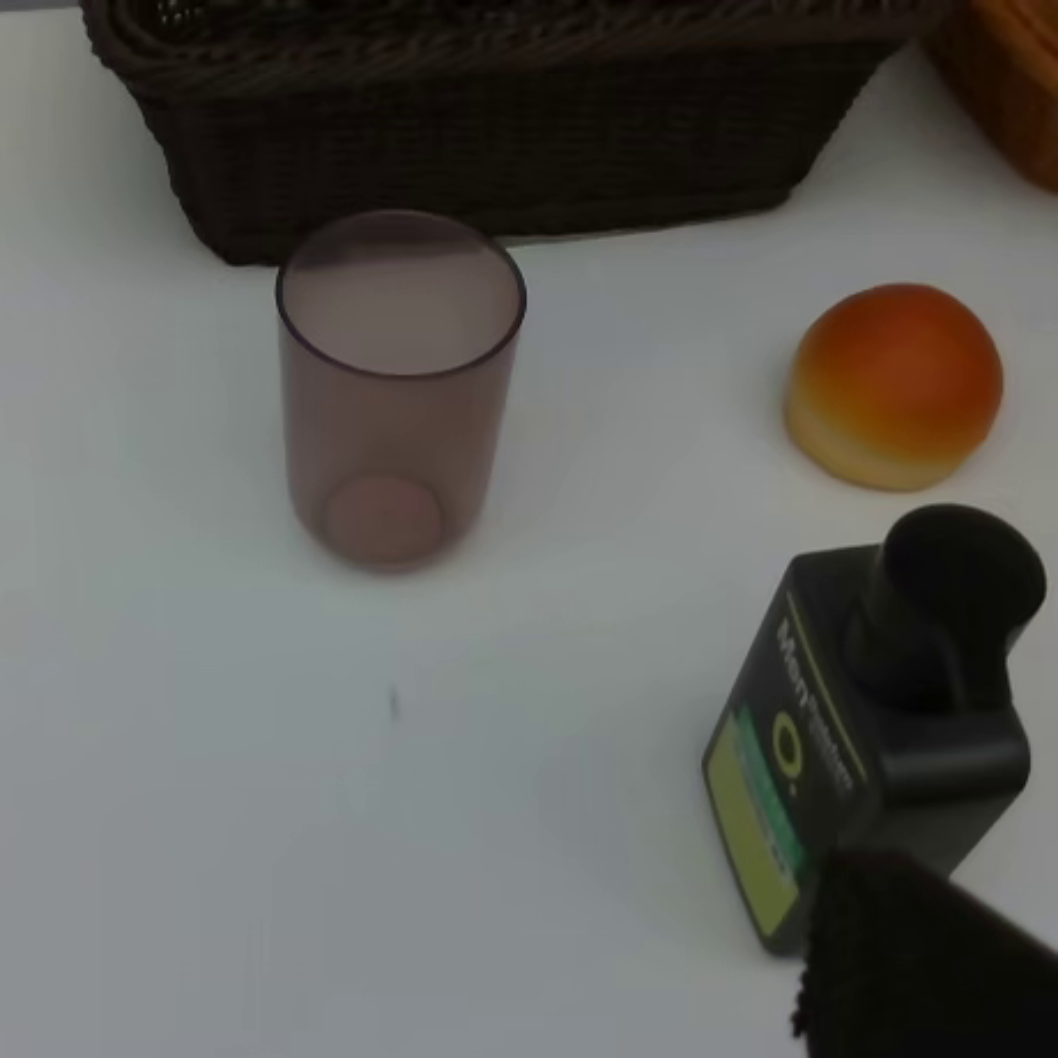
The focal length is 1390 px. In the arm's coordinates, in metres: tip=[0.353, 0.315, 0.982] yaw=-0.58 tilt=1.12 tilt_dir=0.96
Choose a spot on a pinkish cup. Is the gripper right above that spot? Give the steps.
Pinkish cup: pixel (396, 380)
Where the gripper would land: below the picture
Offset right in the picture ≈ 0.020 m
Offset up in the picture ≈ 0.207 m
Picture right, in the arm's axes = (cos(yaw), sin(yaw)) = (cos(-0.58), sin(-0.58)) = (0.836, -0.548)
Picture up, in the arm's axes = (-sin(yaw), cos(yaw)) = (0.548, 0.836)
Move = offset right × picture right + offset up × picture up = 0.020 × (0.836, -0.548) + 0.207 × (0.548, 0.836) = (0.130, 0.162) m
Target = tip + move = (0.353, 0.315) + (0.130, 0.162) = (0.483, 0.477) m
Distance to move = √(0.130² + 0.162²) = 0.208 m
Lined up (within 0.02 m)? 0.208 ≥ 0.02, so no
